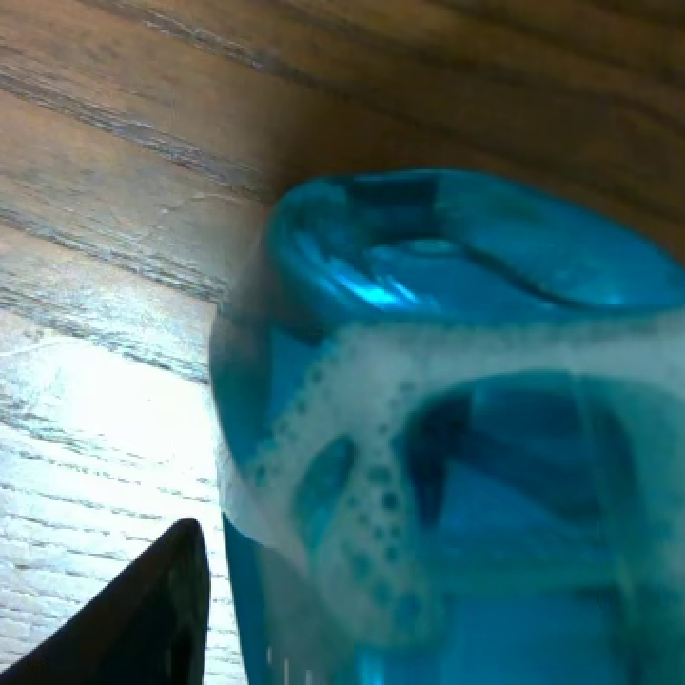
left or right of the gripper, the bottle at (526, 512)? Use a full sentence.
With the gripper as reference, the bottle at (526, 512) sits to the right.
